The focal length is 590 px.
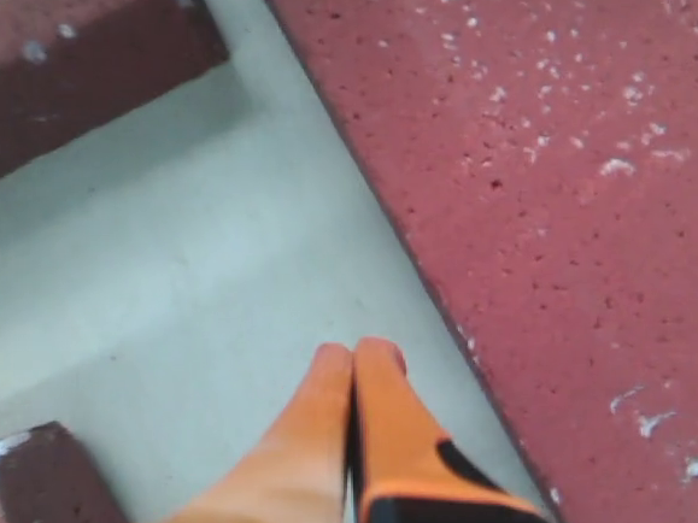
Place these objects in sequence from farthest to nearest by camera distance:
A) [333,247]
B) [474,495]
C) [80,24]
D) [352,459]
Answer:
[333,247] > [80,24] > [352,459] > [474,495]

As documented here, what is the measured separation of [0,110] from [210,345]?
0.290 feet

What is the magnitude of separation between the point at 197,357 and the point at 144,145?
0.071m

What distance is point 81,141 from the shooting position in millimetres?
196

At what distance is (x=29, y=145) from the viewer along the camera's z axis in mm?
188

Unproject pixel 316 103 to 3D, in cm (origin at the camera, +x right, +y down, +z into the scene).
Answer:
(-1.0, -5.1, 18.9)

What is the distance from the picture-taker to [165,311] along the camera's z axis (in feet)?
0.618

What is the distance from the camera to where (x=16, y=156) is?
19.0cm

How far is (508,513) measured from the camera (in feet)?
0.218

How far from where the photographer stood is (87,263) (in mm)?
192

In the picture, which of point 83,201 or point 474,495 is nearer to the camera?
point 474,495

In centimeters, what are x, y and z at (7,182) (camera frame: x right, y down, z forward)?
(-11.1, -2.6, 19.7)

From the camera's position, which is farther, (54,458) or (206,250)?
(206,250)

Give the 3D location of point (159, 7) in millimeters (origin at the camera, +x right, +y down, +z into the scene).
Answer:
(-50, -67, 154)

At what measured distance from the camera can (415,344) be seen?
0.180 meters

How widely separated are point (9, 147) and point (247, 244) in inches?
3.07

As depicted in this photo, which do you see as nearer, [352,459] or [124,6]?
[352,459]

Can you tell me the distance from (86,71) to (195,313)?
77 mm

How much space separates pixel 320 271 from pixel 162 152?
2.56 inches

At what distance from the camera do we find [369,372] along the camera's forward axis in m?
0.102

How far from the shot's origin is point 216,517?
0.064 meters

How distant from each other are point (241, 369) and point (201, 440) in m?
0.024

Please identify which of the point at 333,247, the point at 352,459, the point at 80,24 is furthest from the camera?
the point at 333,247
